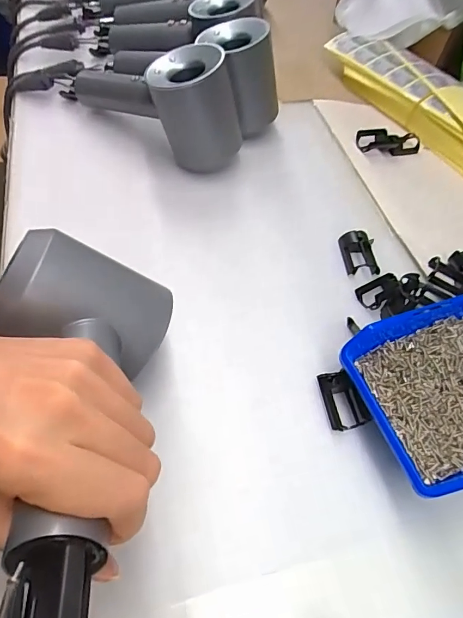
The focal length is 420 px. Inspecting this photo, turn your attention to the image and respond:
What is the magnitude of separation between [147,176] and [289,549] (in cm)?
38.0

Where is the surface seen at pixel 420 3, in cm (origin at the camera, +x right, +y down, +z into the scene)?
(30.5, -49.2, 68.5)

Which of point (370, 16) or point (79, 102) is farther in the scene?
point (370, 16)

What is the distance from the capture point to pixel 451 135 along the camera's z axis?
1.709 ft

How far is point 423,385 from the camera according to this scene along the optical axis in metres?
0.293

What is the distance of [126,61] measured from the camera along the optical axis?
524mm

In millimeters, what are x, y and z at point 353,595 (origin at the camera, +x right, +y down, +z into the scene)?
(72, 170, 252)

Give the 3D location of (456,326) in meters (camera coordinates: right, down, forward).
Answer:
(0.164, 0.013, 0.310)

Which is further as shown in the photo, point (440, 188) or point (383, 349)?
point (440, 188)

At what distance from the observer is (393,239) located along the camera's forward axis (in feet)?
1.405

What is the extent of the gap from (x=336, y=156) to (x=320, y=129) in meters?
0.053

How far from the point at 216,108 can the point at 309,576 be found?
0.384 metres

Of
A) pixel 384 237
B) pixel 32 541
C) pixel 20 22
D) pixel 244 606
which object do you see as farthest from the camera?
pixel 20 22

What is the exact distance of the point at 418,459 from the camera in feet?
0.862

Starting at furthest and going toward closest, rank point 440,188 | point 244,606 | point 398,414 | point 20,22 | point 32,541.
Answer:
point 20,22 > point 440,188 > point 398,414 > point 244,606 > point 32,541

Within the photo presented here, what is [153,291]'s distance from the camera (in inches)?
11.40

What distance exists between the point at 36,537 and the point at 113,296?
15.2 cm

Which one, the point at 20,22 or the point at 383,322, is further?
the point at 20,22

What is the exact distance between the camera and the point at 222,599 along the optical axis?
0.811 ft

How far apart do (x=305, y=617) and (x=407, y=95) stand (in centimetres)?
57.7

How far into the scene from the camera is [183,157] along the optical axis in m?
0.445

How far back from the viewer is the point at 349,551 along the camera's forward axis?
264 millimetres

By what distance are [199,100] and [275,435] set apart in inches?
11.77
